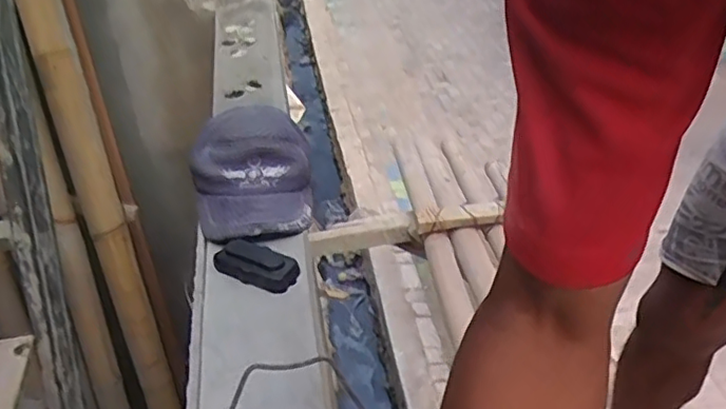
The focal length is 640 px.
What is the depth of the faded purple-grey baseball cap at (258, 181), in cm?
90.2
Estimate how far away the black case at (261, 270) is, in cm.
79.6
